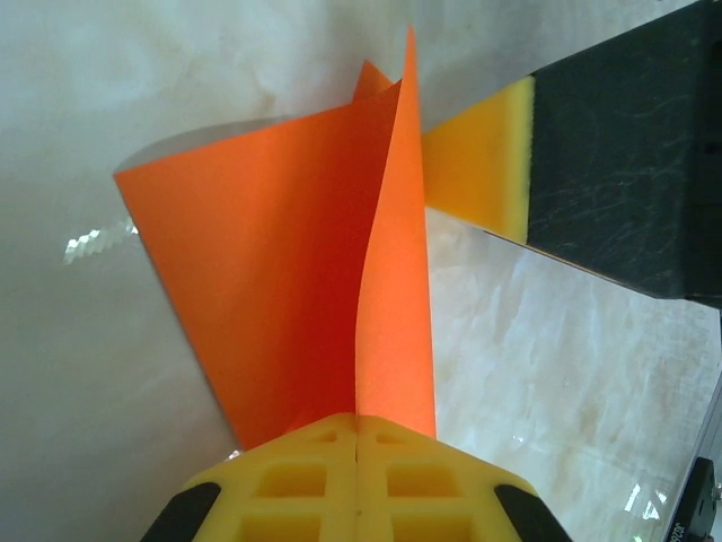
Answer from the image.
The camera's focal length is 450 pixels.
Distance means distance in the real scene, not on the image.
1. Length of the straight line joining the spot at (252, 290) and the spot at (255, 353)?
1.4 centimeters
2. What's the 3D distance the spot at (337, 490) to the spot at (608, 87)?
8.2 centimeters
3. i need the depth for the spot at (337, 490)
6.2 centimeters
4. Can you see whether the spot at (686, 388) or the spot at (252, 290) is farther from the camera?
the spot at (686, 388)
